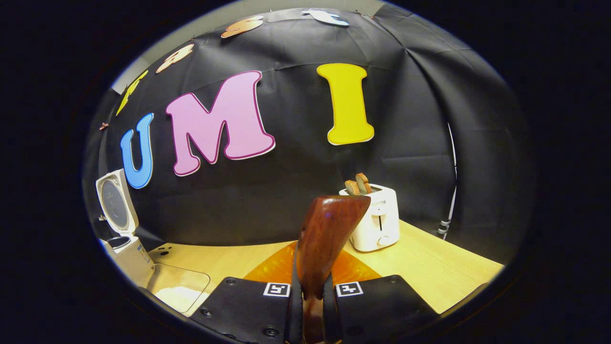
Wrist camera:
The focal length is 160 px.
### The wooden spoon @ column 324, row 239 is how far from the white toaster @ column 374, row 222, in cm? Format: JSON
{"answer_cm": 31.0}

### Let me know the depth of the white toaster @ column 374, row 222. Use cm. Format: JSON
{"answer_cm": 32.2}

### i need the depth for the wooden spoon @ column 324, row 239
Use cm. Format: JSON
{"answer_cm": 6.7}

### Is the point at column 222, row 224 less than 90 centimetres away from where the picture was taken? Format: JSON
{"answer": true}

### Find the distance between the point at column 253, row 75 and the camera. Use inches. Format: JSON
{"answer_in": 14.3}

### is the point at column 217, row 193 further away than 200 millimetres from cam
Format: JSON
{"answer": true}

